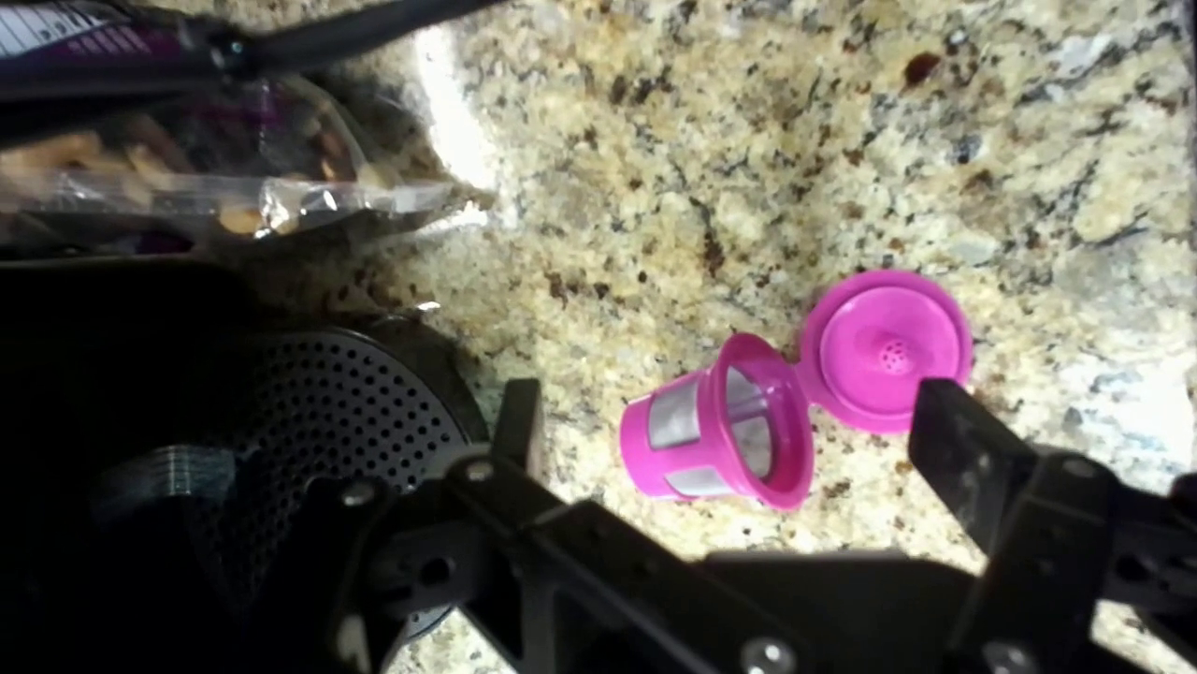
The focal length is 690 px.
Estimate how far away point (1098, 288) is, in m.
0.207
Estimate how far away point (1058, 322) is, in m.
0.211
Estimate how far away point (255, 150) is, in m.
0.198
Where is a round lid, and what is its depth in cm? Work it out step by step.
Position in the image: (886, 340)
Endpoints: (817, 404), (947, 293)
Size in the image = sqrt((947 - 817)^2 + (404 - 293)^2) = 171 px
Real size ≈ 5.0 cm
Depth = focal length * real size / size in the image = 690 * 5.0 / 171 = 20.2 cm
